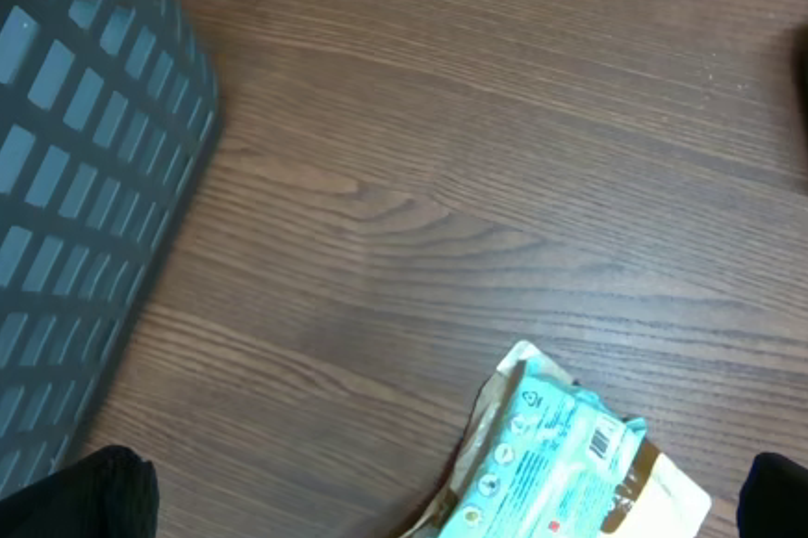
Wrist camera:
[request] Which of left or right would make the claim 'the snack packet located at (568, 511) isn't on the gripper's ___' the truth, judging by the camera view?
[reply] left
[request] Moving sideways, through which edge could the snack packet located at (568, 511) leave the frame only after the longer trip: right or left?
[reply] left
